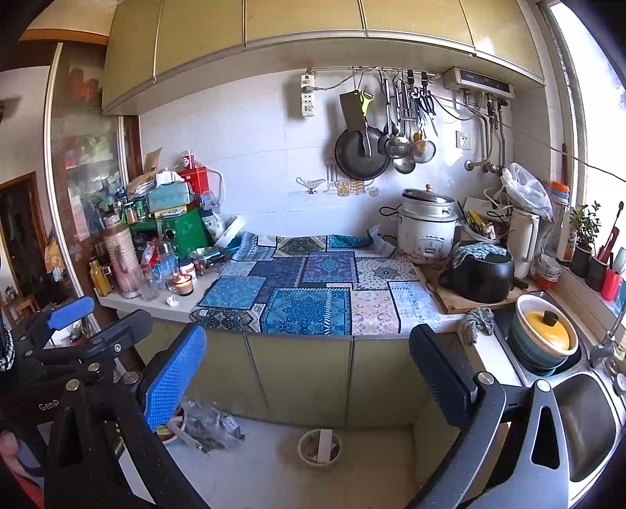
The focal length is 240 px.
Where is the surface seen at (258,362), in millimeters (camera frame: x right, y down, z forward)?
(-166, 358, 771)

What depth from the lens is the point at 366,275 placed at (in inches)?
33.16

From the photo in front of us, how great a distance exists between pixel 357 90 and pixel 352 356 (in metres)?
0.96

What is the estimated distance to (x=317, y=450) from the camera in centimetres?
75.8

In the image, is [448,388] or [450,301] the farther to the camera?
[450,301]

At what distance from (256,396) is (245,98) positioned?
130.6cm

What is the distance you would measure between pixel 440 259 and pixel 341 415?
2.494ft

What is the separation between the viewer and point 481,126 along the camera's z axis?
776 millimetres

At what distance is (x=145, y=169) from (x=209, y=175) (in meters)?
0.43

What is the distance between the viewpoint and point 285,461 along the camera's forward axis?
82.4 cm

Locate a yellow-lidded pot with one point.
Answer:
(544, 333)

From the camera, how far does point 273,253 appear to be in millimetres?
1093

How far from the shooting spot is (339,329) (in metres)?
0.62

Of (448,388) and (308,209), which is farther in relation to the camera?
(308,209)

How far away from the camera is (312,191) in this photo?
1047 mm

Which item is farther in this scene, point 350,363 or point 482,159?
point 482,159

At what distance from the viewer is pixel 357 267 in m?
0.91

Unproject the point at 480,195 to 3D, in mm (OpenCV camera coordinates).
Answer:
(848, -308, 921)

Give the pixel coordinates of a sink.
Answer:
[587,411]
